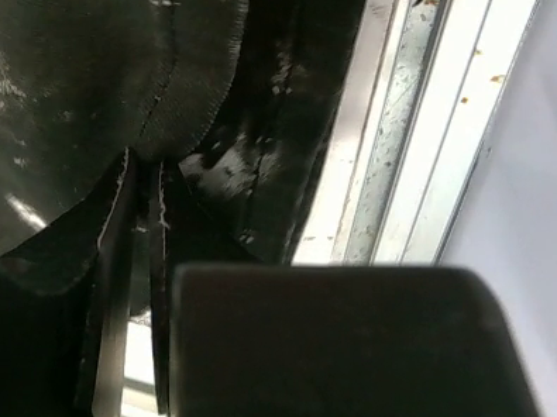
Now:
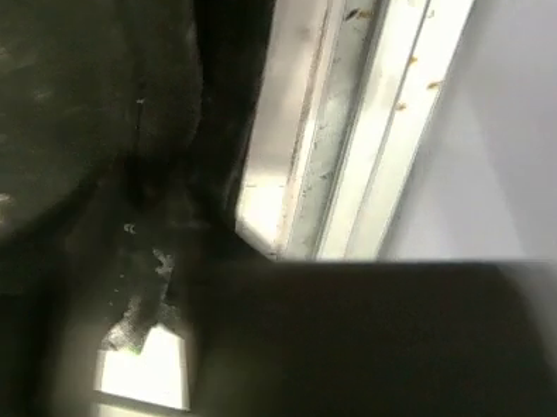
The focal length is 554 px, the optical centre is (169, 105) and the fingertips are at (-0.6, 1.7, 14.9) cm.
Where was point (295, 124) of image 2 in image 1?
[366, 104]
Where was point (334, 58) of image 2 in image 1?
[402, 43]
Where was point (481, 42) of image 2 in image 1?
[546, 36]
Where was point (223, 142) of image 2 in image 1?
[310, 114]
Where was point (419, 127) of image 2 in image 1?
[482, 121]
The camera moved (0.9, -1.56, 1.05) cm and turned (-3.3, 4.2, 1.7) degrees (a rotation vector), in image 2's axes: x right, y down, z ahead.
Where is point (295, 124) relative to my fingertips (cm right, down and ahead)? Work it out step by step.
Same point in image 1: (366, 104)
Lens distortion: small
Without the rotation = (366, 104) rotated by (3.3, -4.2, -1.7) degrees = (321, 67)
Parallax in y = 67 - 124 = -57 px
Pixels from centre = 67 - 105 = -38 px
Depth = (focal length × move down - pixels from centre × move ahead) / parallax = (554 × (-1.56) - (-38) × 1.05) / (-57) = (-864.24 - (-39.9)) / (-57) = -824.34 / (-57) = 14.5 cm
Right of the camera = (x - centre x) × depth / focal length = (295 - 169) × 14.5 / 554 = 3.3 cm
Down from the camera = (y - centre y) × depth / focal length = (124 - 105) × 14.5 / 554 = 0.5 cm
Offset = (right, down, depth) - fingertips = (3.3, 0.5, 14.5) - (-0.6, 1.7, 14.9) = (3.9, -1.2, -0.4) cm
Is that point where the fingertips would close? maybe
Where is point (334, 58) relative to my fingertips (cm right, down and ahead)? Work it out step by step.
Same point in image 1: (402, 43)
Lens distortion: small
Without the rotation = (402, 43) rotated by (3.3, -4.2, -1.7) degrees = (355, 6)
Parallax in y = 6 - 58 = -52 px
Pixels from centre = 6 - 105 = -99 px
Depth = (focal length × move down - pixels from centre × move ahead) / parallax = (554 × (-1.56) - (-99) × 1.05) / (-52) = (-864.24 - (-103.95)) / (-52) = -760.29 / (-52) = 14.6 cm
Right of the camera = (x - centre x) × depth / focal length = (334 - 169) × 14.6 / 554 = 4.3 cm
Down from the camera = (y - centre y) × depth / focal length = (58 - 105) × 14.6 / 554 = -1.2 cm
Offset = (right, down, depth) - fingertips = (4.3, -1.2, 14.6) - (-0.6, 1.7, 14.9) = (4.9, -2.9, -0.3) cm
Is that point where the fingertips would close? no
